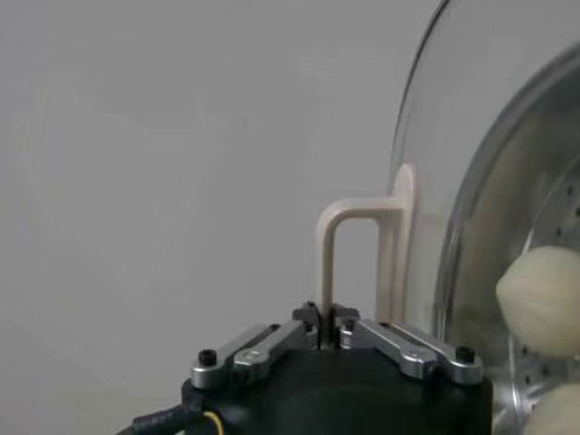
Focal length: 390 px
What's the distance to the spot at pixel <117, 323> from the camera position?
555 millimeters from the camera.

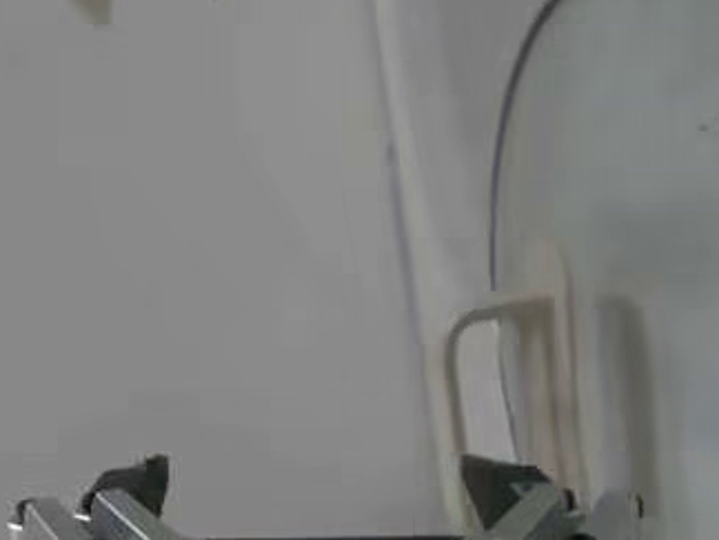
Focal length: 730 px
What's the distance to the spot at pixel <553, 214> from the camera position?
315 millimeters from the camera.

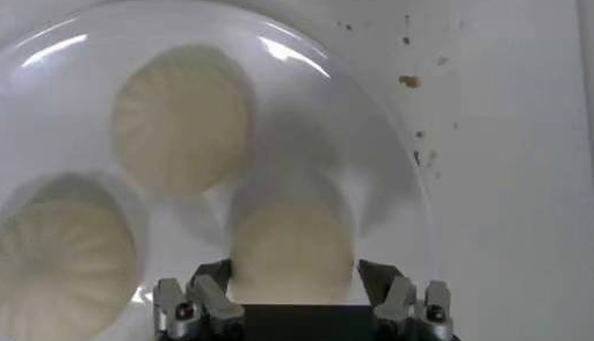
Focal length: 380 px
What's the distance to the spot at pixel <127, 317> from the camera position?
225 millimeters from the camera.

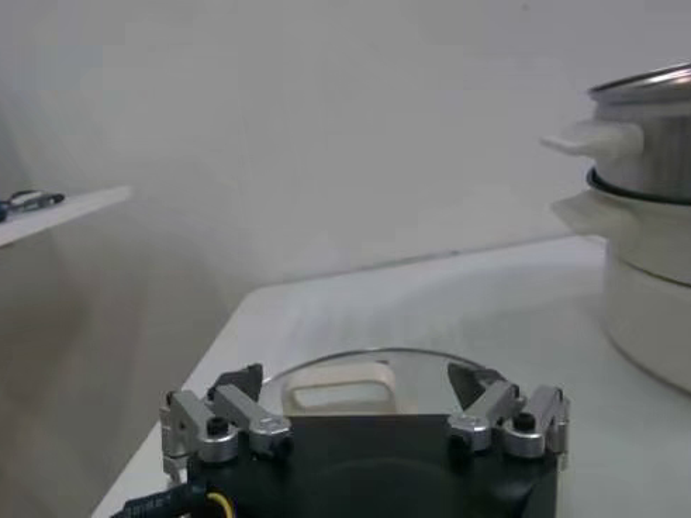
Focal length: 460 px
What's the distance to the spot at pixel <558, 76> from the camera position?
636 millimeters from the camera.

